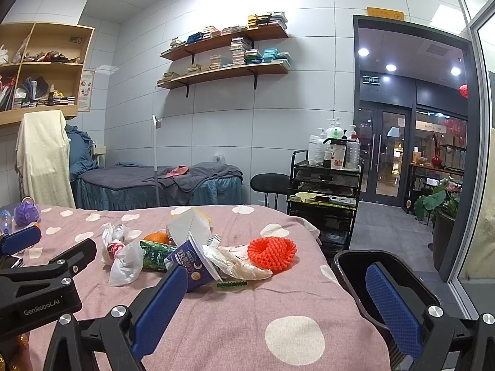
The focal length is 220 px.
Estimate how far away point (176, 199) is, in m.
1.081
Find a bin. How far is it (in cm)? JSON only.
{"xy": [351, 265], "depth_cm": 56.9}
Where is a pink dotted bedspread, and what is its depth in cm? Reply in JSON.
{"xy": [281, 356], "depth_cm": 19.0}
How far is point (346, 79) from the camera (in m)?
1.298
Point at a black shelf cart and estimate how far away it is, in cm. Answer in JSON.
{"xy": [333, 216], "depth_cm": 108.6}
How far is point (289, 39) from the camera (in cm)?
133.7
